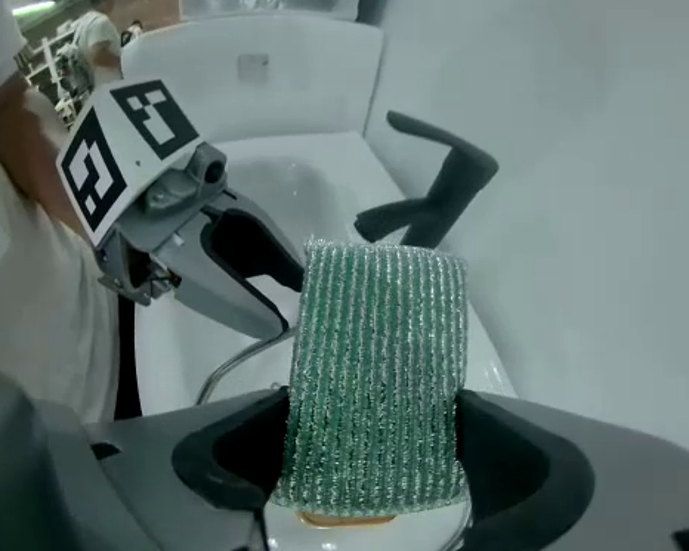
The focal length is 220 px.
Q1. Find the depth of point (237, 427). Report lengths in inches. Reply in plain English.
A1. Point (237, 427) has a depth from the camera of 2.1 in.

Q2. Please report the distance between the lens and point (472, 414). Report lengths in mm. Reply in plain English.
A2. Seen from the camera, point (472, 414) lies at a depth of 60 mm.

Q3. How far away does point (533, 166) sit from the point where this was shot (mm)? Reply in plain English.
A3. Seen from the camera, point (533, 166) lies at a depth of 179 mm.

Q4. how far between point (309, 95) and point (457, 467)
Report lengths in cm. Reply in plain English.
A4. In the real scene, point (309, 95) and point (457, 467) are separated by 57.2 cm, point to point.

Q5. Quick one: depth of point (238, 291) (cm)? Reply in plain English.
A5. From the lens, point (238, 291) is about 13.8 cm away.

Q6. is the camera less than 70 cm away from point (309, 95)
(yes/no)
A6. Yes

